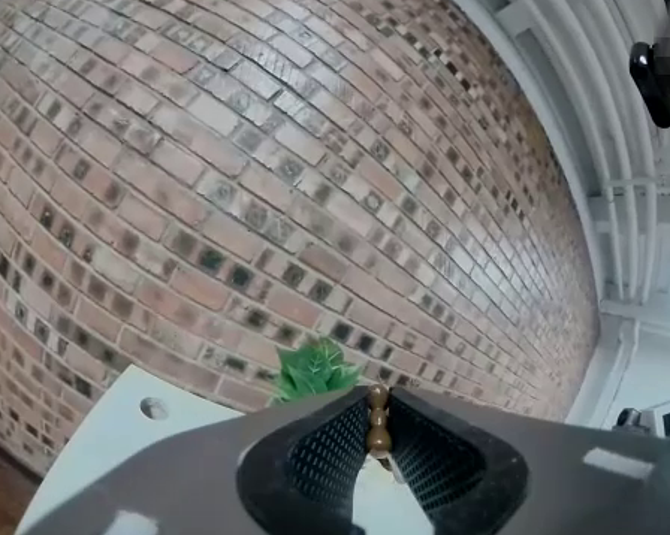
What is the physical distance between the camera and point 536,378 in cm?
93.9

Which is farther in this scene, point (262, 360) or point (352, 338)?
point (352, 338)

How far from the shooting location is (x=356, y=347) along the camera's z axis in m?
0.543

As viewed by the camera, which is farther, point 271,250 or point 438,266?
point 438,266

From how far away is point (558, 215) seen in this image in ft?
2.782

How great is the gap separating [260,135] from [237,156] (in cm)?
6.6

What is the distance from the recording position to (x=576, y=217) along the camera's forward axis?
953 mm

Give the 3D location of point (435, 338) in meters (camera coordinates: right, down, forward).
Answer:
(0.307, 0.219, 0.623)

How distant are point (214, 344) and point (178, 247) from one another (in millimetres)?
208

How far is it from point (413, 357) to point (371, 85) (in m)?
0.761

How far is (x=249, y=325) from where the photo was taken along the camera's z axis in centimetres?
46.2

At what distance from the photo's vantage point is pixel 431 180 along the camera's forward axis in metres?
0.568

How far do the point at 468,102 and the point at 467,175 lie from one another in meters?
0.283

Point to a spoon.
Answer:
[379, 420]

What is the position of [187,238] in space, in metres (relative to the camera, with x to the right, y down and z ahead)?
(-0.288, -0.059, 0.413)

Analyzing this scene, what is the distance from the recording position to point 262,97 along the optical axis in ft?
1.389

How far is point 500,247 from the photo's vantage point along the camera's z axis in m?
0.688

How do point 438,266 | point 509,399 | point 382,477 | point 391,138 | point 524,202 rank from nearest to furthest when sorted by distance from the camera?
point 382,477
point 391,138
point 438,266
point 524,202
point 509,399
